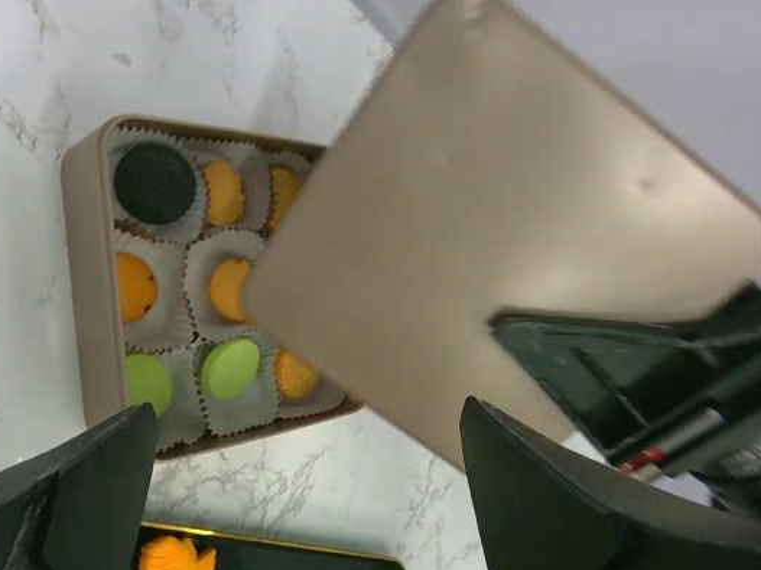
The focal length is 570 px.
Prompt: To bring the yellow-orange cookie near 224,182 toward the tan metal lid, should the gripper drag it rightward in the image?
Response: yes

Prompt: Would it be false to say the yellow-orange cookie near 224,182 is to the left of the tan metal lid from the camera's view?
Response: no

